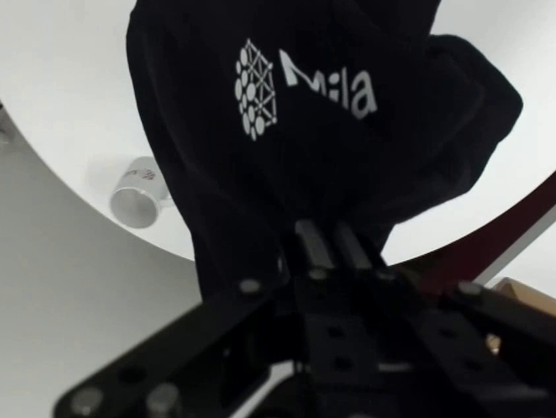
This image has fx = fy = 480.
- Measure the straight-line distance from the white dot-and-line logo @ (254, 68) to the black cloth @ (327, 116). Use a full sentence.
- Between the white dot-and-line logo @ (254, 68) and the black cloth @ (327, 116), the distance is 3.8 centimetres.
- Could you tell me how long the white dot-and-line logo @ (254, 68) is in the real world? Use a full sentence.
- Lengthwise, the white dot-and-line logo @ (254, 68) comes in at around 4.0 centimetres.
